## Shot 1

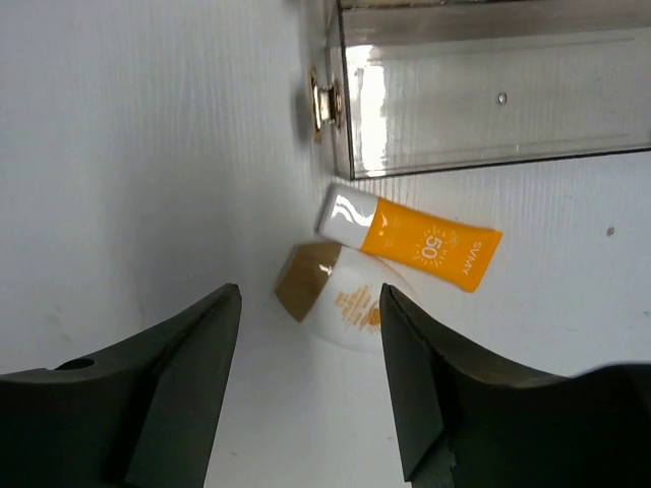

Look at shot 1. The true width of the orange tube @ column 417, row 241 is 3.5cm.
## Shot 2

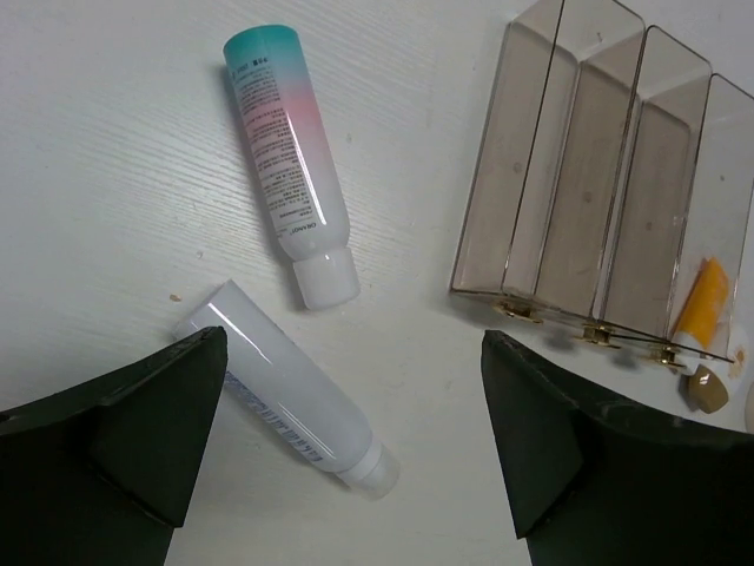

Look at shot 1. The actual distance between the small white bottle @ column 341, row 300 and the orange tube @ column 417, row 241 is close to 6.0cm.
